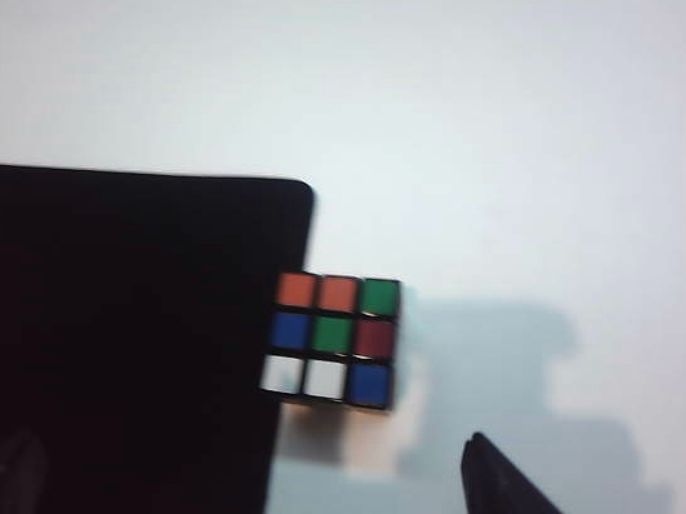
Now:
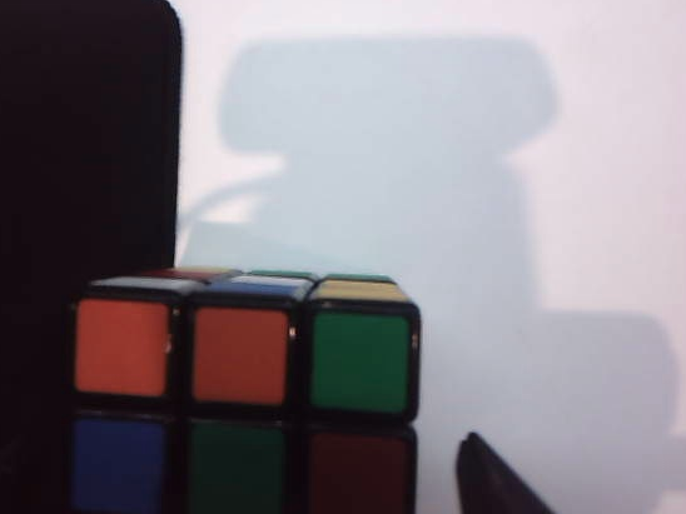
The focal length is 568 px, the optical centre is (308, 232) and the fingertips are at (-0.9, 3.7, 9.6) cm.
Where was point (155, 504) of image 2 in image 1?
[301, 344]
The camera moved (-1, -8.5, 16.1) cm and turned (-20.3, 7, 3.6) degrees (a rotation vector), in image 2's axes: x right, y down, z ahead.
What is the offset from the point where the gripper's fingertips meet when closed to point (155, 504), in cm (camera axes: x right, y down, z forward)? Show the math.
Same point in image 1: (301, 344)
Lens distortion: small
With the camera's turn undone = (301, 344) rotated by (20.3, -7, -3.6) degrees = (231, 143)
Shift in y = 143 - 504 = -361 px
Pixels from centre = 143 - 232 = -89 px
Depth = (focal length · move down - pixels from centre · move ahead) / shift = (568 · (-8.5) - (-89) · 16.1) / (-361) = (-4828 - (-1432.9)) / (-361) = -3395.1 / (-361) = 9.4 cm
Right of the camera = (x - centre x) · depth / focal length = (155 - 308) · 9.4 / 568 = -2.5 cm
Down from the camera = (y - centre y) · depth / focal length = (504 - 232) · 9.4 / 568 = 4.5 cm
From the fingertips = (right, down, depth) - fingertips = (-2.5, 4.5, 9.4) - (-0.9, 3.7, 9.6) = (-1.6, 0.8, -0.2) cm
Would the fingertips close on that exact spot? yes
